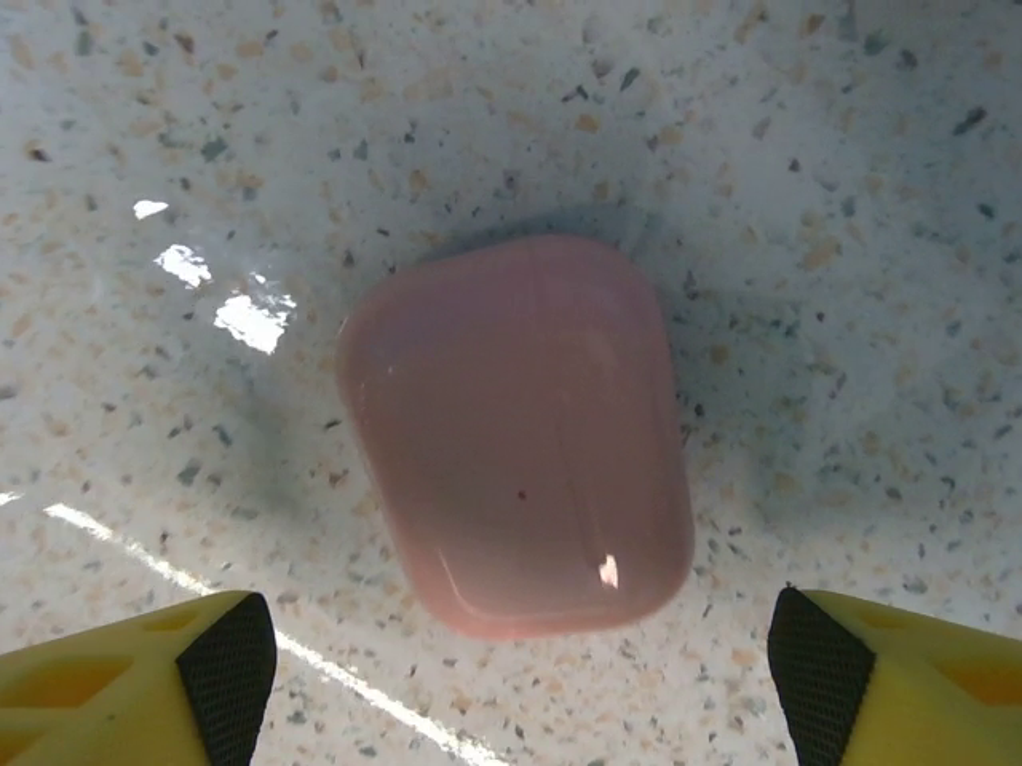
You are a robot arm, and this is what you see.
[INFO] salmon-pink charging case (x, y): <519, 431>
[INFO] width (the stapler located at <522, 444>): Not in the image
